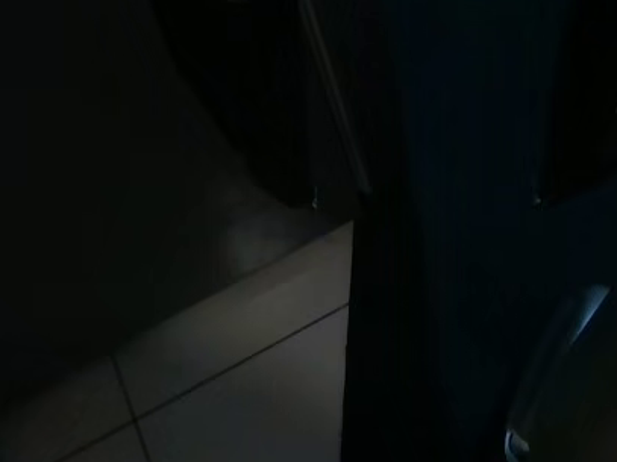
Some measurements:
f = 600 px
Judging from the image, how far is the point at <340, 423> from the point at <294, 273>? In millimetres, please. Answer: 190 millimetres
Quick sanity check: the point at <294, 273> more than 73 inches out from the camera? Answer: no
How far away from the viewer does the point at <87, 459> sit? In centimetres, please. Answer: 73.5 centimetres
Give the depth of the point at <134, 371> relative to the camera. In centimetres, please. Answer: 75.8 centimetres
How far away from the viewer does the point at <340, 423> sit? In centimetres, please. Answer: 65.7 centimetres
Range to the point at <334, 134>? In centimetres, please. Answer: 58.9 centimetres
